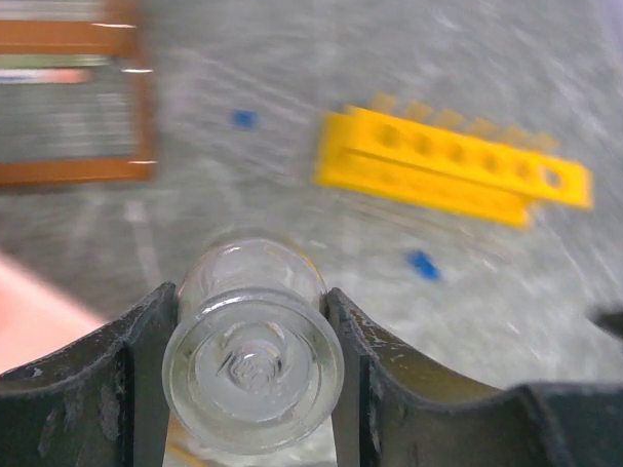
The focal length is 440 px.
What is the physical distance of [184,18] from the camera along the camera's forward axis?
45.9 centimetres

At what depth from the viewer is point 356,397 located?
0.086 m

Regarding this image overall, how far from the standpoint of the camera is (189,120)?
1.436 feet

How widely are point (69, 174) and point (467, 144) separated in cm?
35.2

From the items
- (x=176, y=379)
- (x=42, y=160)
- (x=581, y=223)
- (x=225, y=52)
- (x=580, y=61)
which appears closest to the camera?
(x=176, y=379)

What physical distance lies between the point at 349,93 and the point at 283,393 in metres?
0.431

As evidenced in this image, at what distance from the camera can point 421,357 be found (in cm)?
8.9

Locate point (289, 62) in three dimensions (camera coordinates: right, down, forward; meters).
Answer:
(-0.024, -0.184, 0.479)

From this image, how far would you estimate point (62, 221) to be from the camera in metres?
0.389

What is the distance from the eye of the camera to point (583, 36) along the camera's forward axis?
0.587 m

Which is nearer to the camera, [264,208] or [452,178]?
[452,178]

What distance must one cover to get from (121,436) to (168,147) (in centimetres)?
38.6

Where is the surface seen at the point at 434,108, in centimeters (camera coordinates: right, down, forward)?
(13.7, -14.0, 51.1)

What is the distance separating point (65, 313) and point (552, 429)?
26.7 centimetres

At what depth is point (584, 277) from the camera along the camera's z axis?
1.682 feet

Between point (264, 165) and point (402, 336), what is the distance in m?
0.219

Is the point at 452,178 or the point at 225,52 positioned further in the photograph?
the point at 225,52

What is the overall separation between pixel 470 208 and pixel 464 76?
165mm

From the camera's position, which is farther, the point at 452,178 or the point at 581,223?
the point at 581,223

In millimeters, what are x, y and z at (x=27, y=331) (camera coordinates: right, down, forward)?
(-246, 84, 360)

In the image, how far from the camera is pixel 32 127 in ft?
1.304

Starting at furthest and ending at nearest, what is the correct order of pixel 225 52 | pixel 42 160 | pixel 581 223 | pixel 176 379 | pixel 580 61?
1. pixel 580 61
2. pixel 581 223
3. pixel 225 52
4. pixel 42 160
5. pixel 176 379

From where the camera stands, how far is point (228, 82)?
456 millimetres
